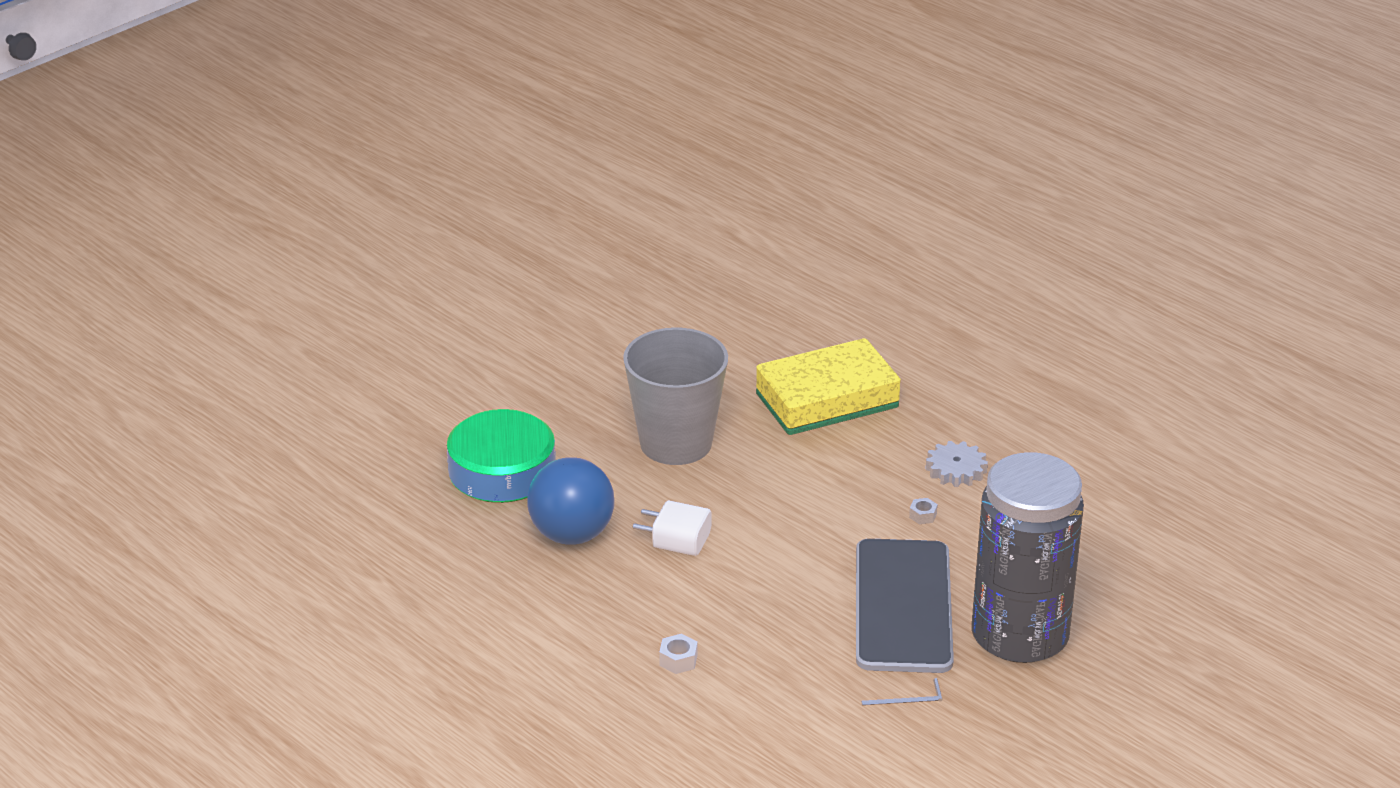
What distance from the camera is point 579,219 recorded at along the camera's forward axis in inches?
96.77

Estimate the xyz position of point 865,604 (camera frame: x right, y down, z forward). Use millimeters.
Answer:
(123, 156, 2007)

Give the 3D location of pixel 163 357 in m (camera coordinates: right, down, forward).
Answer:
(-0.452, -0.031, 2.278)

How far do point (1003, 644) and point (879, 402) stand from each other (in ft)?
1.044

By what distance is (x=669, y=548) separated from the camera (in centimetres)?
206.3

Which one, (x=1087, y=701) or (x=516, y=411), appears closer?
(x=1087, y=701)

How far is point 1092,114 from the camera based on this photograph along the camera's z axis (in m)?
2.616

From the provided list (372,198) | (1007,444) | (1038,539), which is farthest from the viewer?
(372,198)

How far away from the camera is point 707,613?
201.0cm

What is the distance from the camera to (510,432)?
2134 mm

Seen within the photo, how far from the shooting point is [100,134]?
257.9cm

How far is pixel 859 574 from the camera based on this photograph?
2035 millimetres

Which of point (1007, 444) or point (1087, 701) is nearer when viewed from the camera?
point (1087, 701)

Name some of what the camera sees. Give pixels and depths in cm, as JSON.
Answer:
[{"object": "nut", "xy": [680, 647], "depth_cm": 197.0}, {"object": "phone", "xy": [903, 606], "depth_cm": 200.5}]

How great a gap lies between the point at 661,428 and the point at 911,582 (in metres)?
0.244

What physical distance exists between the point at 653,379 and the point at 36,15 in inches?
33.50

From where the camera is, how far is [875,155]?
2.552 m

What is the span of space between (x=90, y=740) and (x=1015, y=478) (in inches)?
26.60
